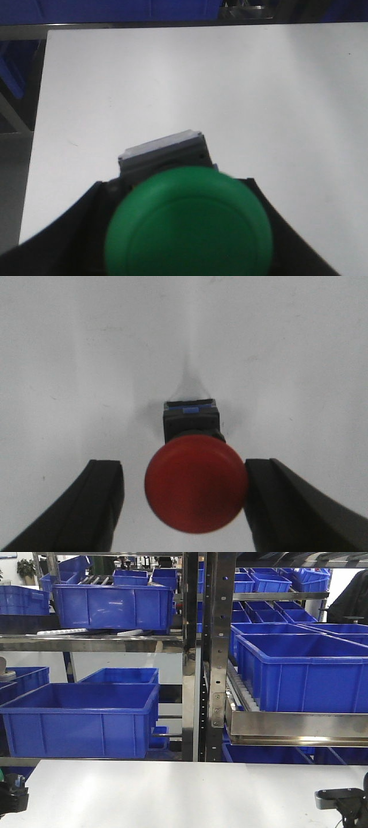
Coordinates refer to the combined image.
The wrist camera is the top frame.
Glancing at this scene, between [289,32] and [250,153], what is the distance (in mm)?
239

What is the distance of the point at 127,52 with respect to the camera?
453 mm

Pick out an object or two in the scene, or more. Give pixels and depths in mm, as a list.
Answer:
- white bench (229, 84): 442 mm
- green domed push-button (188, 230): 78 mm

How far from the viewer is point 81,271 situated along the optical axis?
0.086m

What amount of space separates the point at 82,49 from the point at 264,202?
1.387 feet

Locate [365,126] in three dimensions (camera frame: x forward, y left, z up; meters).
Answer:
(0.427, -0.254, 0.017)

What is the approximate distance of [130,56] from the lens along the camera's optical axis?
0.450m

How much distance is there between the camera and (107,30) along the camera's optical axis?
1.538 feet

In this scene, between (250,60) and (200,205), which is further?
(250,60)

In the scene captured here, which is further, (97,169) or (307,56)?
(307,56)

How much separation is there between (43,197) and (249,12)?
518mm

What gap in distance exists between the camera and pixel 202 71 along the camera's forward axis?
0.449 m

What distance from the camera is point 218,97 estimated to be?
1.411ft

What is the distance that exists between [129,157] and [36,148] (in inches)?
12.03

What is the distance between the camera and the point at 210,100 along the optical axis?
42.7 cm

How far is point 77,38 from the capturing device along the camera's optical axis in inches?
17.94

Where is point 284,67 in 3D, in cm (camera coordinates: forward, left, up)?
(46.4, -15.5, 10.9)

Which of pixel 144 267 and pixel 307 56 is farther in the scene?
pixel 307 56
